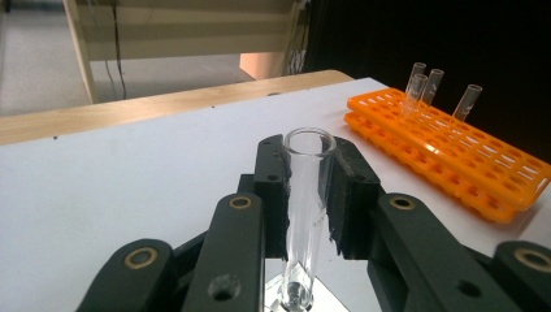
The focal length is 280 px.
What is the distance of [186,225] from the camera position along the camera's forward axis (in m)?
0.253

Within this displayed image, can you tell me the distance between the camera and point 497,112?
935 millimetres

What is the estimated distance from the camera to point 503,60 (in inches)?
35.44

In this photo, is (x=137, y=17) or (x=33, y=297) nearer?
(x=33, y=297)

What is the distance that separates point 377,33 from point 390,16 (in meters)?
0.090

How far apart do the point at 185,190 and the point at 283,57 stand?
1.728m

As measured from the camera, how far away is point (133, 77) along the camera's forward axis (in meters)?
1.962

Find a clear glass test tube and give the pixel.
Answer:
[307, 195]

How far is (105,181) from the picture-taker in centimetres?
28.0

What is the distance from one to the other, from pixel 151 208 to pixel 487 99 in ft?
3.657

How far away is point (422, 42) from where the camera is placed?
1.111 metres

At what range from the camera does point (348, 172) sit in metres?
0.082

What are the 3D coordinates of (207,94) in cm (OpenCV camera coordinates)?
(-12.3, -11.1, 50.7)

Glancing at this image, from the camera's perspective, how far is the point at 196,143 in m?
0.353

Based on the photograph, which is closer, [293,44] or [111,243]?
[111,243]

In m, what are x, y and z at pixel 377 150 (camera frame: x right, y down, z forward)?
(0.146, -0.008, 0.403)

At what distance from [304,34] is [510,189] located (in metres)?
1.560

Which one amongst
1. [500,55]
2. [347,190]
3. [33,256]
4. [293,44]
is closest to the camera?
[347,190]
